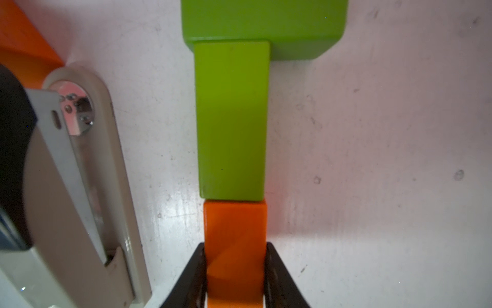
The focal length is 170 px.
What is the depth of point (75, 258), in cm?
8.2
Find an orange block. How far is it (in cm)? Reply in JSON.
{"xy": [235, 221], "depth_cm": 8.0}
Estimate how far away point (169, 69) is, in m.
0.09
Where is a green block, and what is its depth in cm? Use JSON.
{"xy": [231, 120], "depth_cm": 7.4}
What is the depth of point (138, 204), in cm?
11.4
